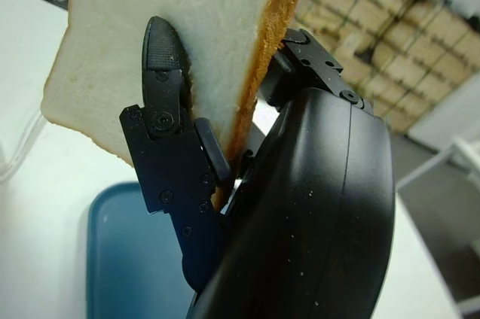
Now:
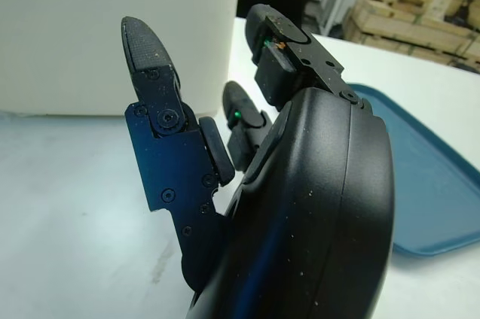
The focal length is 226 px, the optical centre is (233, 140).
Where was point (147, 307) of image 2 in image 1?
out of view
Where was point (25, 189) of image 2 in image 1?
out of view
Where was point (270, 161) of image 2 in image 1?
on the gripper
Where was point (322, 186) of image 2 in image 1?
on the gripper
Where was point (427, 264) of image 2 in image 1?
out of view
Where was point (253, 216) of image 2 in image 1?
on the gripper
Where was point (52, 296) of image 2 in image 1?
out of view
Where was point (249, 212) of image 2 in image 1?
on the gripper
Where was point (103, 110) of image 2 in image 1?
out of view
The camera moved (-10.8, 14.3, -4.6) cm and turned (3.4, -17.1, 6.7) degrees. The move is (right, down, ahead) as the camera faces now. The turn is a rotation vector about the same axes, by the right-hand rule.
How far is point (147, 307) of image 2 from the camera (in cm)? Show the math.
In image 1: out of view, so can't triangulate
Depth by eye ~ 13.1 cm
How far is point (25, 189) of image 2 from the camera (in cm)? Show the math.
In image 1: out of view, so can't triangulate
Depth by eye ~ 17.2 cm
